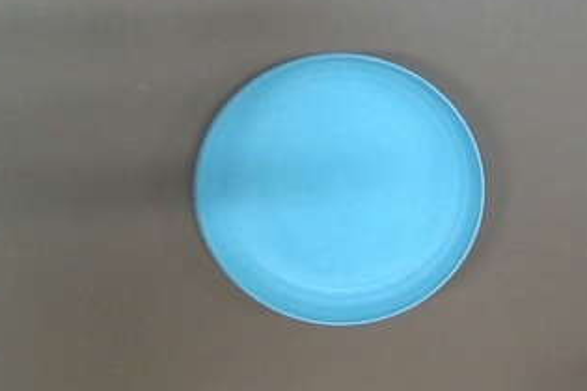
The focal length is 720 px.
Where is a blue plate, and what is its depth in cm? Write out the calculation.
Location: (343, 181)
Endpoints: (196, 189), (483, 189)
Size in pixels = 483 - 196 = 287 px
True size: about 20.4 cm
Depth = focal length * true size / size in pixels = 720 * 20.4 / 287 = 51.2 cm
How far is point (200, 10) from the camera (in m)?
0.482
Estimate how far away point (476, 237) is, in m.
0.521
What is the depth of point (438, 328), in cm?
56.2
